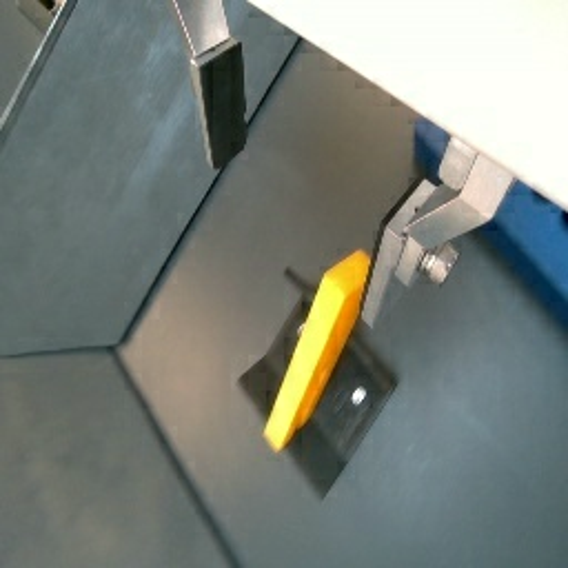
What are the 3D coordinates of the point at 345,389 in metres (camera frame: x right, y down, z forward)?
(0.068, 0.080, 0.351)

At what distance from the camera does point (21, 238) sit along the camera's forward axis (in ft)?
1.343

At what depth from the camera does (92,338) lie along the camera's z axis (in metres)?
0.455

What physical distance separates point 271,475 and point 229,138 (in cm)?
29.6

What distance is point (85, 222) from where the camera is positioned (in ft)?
1.382

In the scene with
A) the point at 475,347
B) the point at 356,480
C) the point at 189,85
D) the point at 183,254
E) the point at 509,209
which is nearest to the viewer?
the point at 509,209

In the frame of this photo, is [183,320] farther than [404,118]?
Yes

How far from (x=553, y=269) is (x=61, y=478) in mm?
494

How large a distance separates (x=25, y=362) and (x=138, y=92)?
294mm

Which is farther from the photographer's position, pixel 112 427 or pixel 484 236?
pixel 112 427

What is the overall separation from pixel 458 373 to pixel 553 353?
0.077 meters

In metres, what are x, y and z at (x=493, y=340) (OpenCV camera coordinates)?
(0.199, 0.039, 0.316)

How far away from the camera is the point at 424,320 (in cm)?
33.9

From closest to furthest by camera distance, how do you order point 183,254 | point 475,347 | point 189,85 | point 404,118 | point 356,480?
1. point 475,347
2. point 356,480
3. point 404,118
4. point 189,85
5. point 183,254

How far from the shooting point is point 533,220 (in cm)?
27.3

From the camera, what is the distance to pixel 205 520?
384 millimetres

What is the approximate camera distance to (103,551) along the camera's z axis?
13.77 inches

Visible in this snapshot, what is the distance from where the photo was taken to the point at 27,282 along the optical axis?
16.63 inches

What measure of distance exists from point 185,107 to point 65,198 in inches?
6.50

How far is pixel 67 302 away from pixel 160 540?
0.247 meters

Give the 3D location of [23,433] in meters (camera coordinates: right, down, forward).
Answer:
(-0.292, 0.129, 0.394)

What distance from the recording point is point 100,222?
16.73 inches

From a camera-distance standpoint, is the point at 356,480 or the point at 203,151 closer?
the point at 356,480
